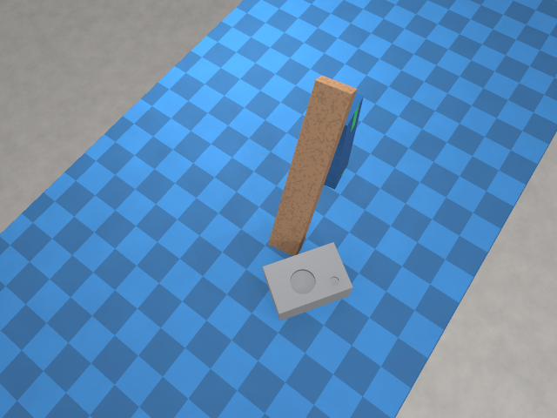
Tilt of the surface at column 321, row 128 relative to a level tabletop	57 degrees
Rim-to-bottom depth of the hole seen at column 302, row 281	0.7 cm
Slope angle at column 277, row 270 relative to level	0 degrees
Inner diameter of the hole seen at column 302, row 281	3.4 cm
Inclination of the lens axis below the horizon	66 degrees
